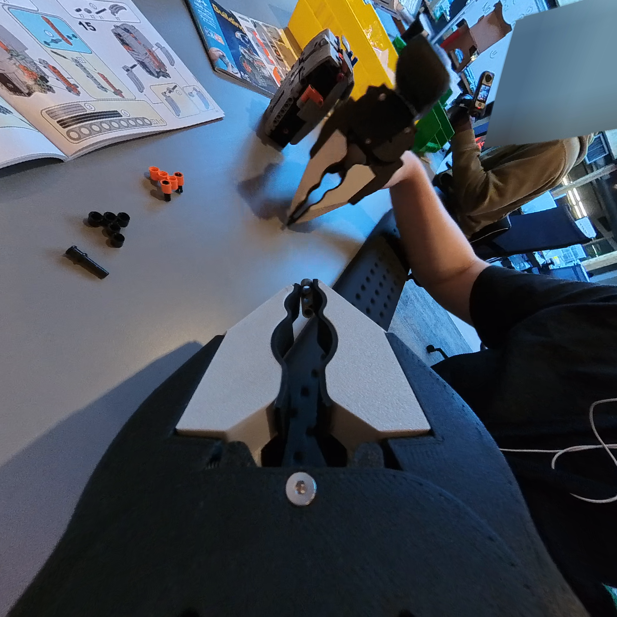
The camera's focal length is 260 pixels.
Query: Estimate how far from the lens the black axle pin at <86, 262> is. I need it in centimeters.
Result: 16.5
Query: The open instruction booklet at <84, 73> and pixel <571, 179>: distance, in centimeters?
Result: 702.6
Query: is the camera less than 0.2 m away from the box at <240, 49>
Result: no
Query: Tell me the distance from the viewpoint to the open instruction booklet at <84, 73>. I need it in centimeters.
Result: 20.0
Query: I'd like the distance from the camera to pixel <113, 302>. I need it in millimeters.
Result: 173
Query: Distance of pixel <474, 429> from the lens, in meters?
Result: 0.064
